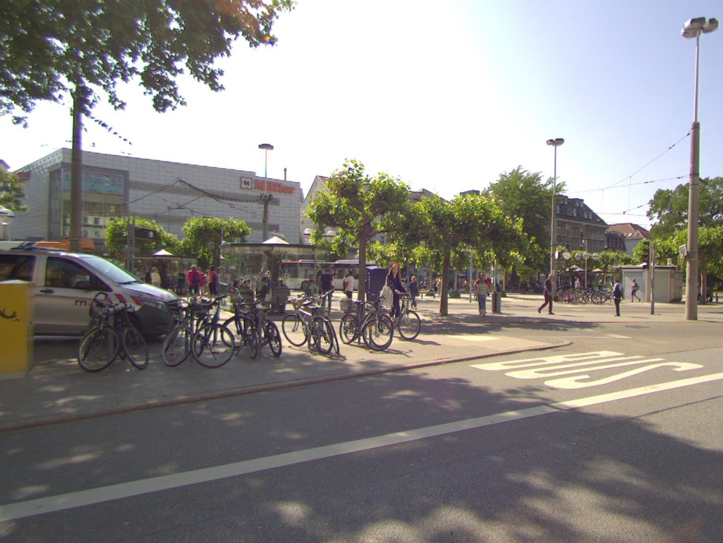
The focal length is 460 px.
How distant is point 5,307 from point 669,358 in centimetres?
1107

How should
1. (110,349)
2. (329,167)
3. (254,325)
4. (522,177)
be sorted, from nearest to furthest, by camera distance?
(110,349)
(254,325)
(329,167)
(522,177)

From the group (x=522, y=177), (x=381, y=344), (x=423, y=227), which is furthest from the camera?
(x=522, y=177)

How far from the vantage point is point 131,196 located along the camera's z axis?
58.6 m

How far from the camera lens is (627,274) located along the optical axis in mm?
35799

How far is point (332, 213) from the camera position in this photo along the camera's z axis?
19.3m

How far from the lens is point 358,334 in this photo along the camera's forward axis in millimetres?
11337

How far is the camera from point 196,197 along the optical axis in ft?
206

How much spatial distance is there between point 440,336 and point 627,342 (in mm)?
4601

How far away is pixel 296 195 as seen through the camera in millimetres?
70707

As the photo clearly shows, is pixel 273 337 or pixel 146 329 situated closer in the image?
pixel 273 337

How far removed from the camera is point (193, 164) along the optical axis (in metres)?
62.6

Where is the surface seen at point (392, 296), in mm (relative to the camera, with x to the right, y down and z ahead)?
(836, 628, 12039)

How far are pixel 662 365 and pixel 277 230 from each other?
6436 centimetres

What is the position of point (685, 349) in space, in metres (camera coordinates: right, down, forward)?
(7.20, 1.67, 9.67)

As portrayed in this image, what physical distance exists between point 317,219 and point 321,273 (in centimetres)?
218

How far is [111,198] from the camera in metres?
57.4

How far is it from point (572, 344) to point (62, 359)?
10211 mm

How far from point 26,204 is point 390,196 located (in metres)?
54.0

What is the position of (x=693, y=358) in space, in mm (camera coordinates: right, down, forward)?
(6512, 1631, 8507)

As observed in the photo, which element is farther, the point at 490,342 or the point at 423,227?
the point at 423,227

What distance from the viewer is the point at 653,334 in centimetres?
1233

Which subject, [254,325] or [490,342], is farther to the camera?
[490,342]
